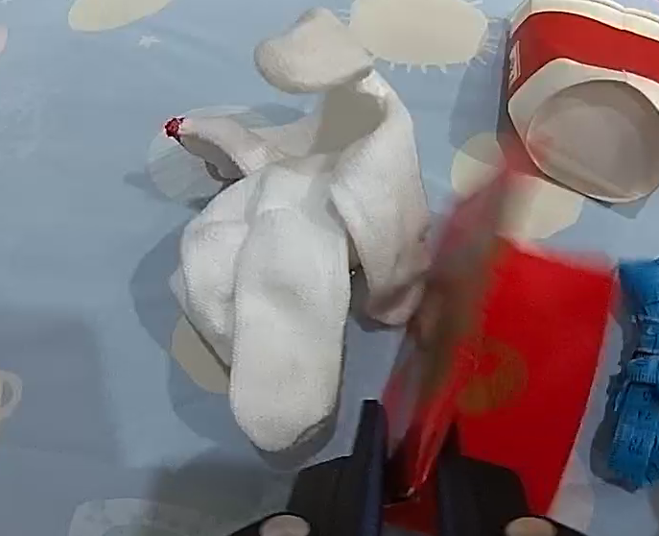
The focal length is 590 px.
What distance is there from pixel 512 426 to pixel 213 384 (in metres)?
0.077

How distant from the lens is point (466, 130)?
0.202 metres

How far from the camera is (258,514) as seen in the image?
13.5 centimetres

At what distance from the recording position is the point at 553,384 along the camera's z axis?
5.12 inches

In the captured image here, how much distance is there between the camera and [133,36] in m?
0.226

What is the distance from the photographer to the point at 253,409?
0.379 feet

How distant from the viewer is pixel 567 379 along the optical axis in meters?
0.130

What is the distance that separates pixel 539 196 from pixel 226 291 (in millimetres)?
114

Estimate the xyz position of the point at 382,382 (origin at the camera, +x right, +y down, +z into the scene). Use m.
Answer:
(0.014, 0.030, 0.154)

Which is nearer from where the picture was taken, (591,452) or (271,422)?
(271,422)

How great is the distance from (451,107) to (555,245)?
2.62 inches

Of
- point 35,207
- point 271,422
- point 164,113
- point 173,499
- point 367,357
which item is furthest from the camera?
point 164,113

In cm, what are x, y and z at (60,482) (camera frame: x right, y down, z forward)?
(-7.2, 5.5, 13.6)

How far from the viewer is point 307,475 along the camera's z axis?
0.323 feet

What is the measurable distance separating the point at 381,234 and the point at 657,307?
0.083m

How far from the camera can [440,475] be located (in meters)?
0.096

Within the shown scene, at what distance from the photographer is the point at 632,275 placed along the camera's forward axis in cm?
15.8

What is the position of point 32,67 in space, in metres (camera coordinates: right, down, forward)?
(-0.130, -0.084, 0.220)

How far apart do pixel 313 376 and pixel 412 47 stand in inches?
6.19

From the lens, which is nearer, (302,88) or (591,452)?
(302,88)

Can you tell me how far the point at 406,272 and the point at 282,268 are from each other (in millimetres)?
33

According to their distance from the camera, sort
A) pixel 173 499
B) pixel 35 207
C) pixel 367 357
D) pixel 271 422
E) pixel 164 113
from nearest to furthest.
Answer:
pixel 271 422 → pixel 173 499 → pixel 367 357 → pixel 35 207 → pixel 164 113

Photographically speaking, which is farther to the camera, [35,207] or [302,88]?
[35,207]
